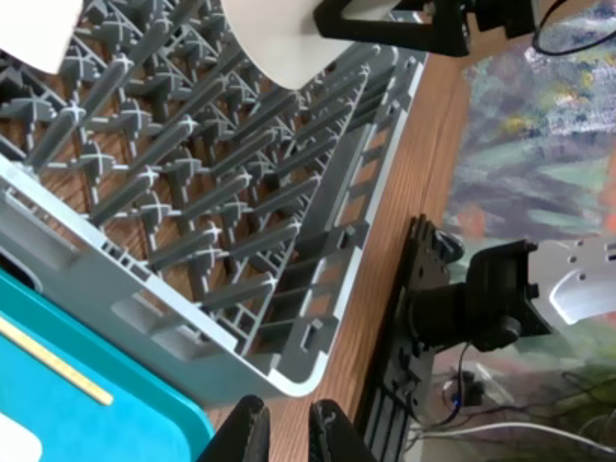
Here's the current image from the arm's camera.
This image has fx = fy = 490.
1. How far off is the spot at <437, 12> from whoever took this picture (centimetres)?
Relative to the camera, the spot at <437, 12> sits at a depth of 20.8 cm.
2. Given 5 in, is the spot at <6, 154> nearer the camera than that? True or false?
False.
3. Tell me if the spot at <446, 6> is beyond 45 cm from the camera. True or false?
False.
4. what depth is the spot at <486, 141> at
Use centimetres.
The camera is separated from the spot at <486, 141> by 101.2 cm.
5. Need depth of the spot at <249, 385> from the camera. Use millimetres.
Along the camera's viewing axis, the spot at <249, 385> is 305 mm out.
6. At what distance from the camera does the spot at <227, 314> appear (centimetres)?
Measured from the camera, the spot at <227, 314> is 39.8 cm away.
